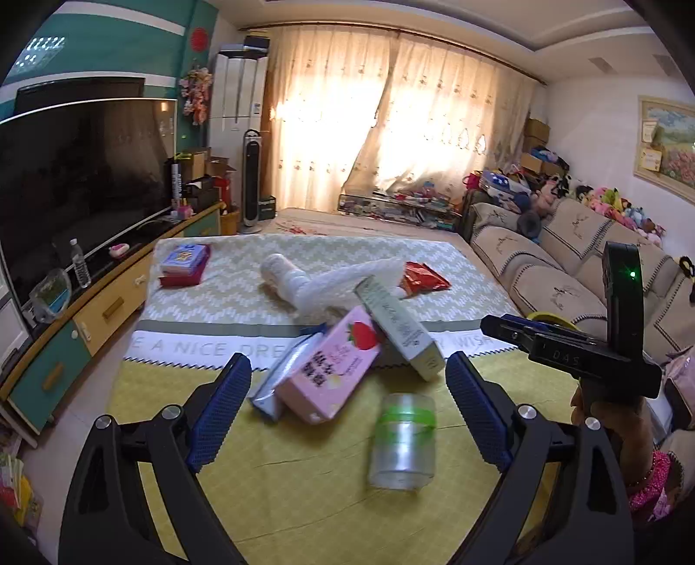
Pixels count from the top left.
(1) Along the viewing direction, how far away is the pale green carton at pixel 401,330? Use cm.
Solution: 25.1 cm
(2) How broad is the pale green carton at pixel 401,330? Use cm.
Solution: 3.3 cm
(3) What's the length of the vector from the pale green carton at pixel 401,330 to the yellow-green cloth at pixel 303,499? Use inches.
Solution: 7.0 in
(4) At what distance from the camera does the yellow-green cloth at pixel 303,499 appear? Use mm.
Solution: 158 mm
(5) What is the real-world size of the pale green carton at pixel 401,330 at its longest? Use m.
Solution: 0.135 m
